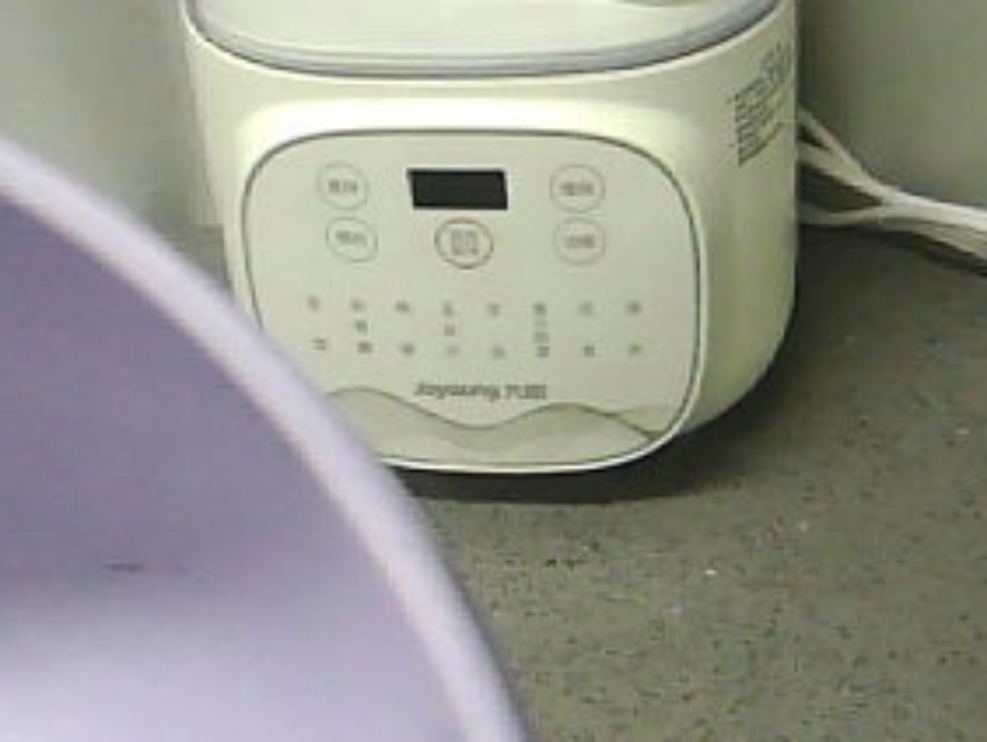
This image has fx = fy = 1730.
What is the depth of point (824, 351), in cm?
66.8
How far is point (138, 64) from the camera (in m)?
0.74
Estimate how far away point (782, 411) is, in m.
0.64
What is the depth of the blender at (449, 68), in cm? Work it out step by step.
True span ≈ 18.9 cm
Edges: (194, 68), (792, 68)
Span in pixels = 792 - 194 = 598 px
Distance from the camera = focal length × true span / span in pixels = 1730 × 18.9 / 598 = 54.7 cm
